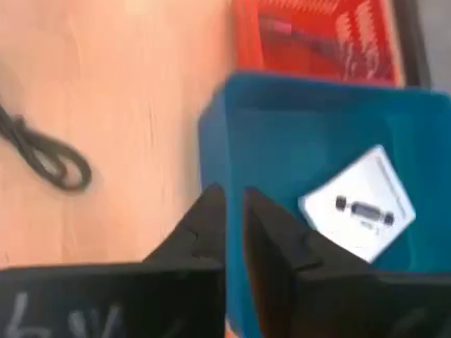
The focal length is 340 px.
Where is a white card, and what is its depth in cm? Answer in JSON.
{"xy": [359, 212], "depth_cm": 31.6}
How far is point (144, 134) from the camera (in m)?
0.268
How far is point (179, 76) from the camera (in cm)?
28.8
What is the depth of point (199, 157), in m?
0.283
